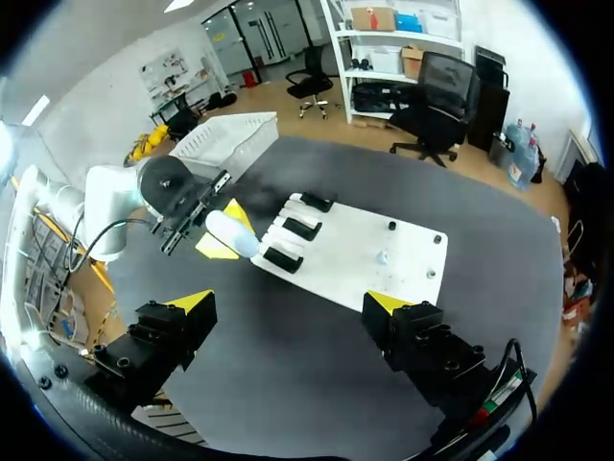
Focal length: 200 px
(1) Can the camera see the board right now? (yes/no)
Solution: Yes.
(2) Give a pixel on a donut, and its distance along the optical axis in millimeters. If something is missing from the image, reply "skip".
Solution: skip
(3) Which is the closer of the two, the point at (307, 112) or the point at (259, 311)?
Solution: The point at (259, 311).
